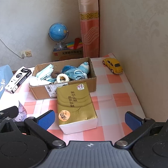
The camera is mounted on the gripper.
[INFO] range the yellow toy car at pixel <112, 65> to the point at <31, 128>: 42.3 cm
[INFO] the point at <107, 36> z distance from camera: 65.0 cm
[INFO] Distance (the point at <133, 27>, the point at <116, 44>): 19.7 cm
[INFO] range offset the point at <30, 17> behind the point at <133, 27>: 67.5 cm
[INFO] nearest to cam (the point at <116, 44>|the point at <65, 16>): The point at <116, 44>
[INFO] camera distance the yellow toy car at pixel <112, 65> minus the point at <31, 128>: 37.4 cm
